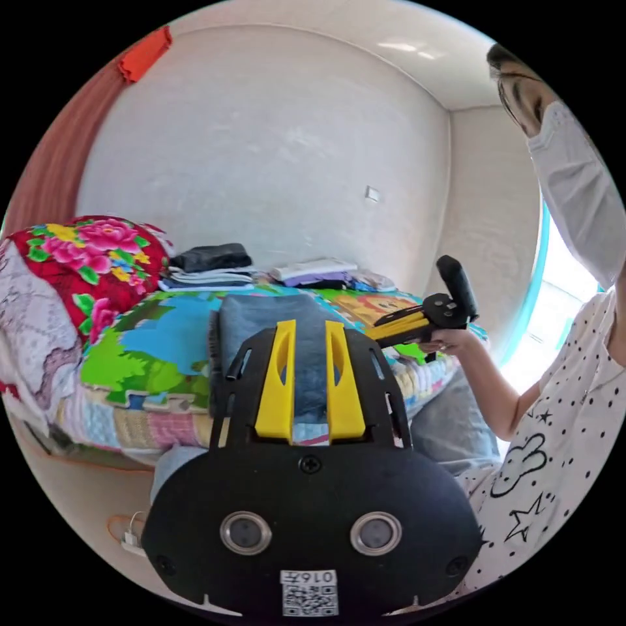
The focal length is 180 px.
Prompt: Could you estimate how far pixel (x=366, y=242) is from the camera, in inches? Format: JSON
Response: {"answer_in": 58.1}

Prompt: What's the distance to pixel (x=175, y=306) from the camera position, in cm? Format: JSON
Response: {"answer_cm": 52.5}

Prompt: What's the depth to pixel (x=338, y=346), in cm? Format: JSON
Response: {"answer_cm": 10.0}

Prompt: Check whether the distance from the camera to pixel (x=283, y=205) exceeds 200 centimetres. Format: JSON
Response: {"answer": false}

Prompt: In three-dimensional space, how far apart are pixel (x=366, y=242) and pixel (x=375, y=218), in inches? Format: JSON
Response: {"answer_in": 9.4}

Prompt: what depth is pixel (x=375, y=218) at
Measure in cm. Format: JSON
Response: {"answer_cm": 140.0}

